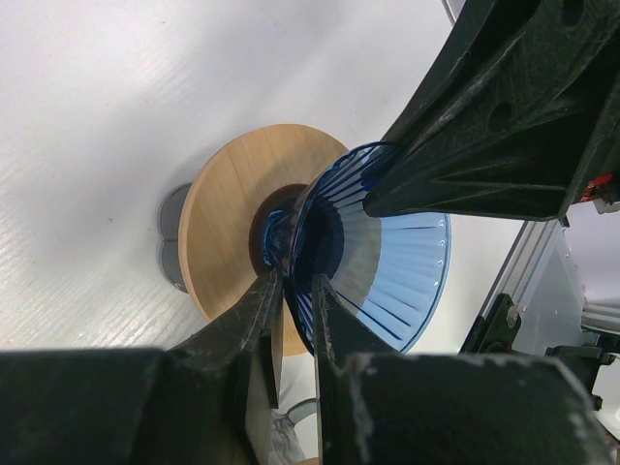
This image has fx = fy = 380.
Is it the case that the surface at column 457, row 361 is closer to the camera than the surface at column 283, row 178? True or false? true
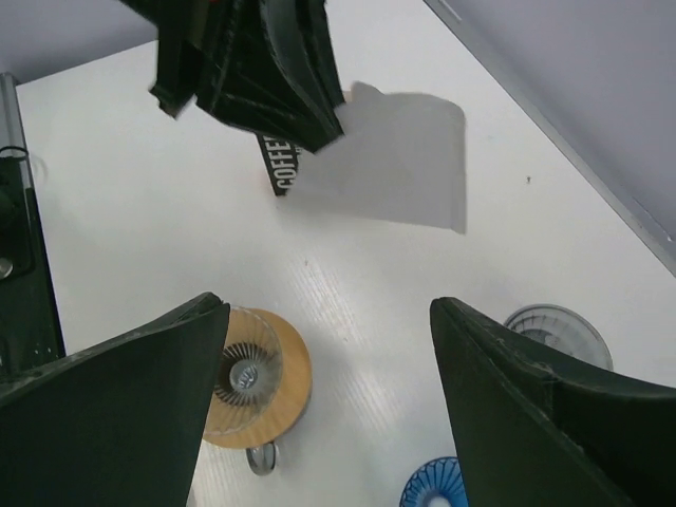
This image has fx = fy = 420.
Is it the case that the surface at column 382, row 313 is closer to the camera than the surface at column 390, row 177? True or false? false
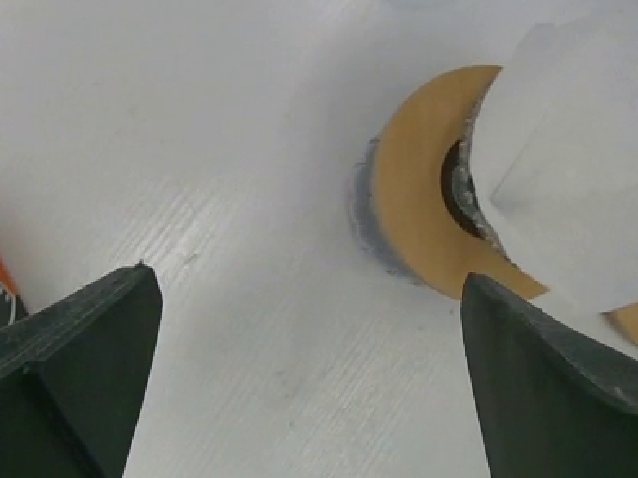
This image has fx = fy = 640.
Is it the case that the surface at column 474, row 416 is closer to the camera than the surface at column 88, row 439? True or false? false
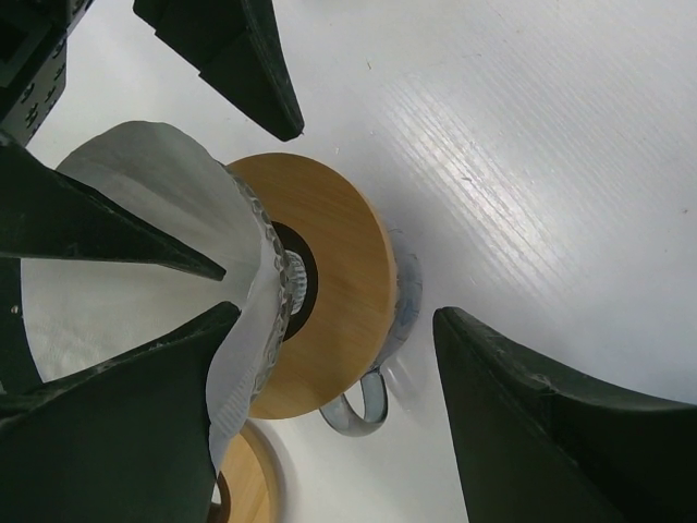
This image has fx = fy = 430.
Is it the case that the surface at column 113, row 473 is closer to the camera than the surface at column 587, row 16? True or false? true
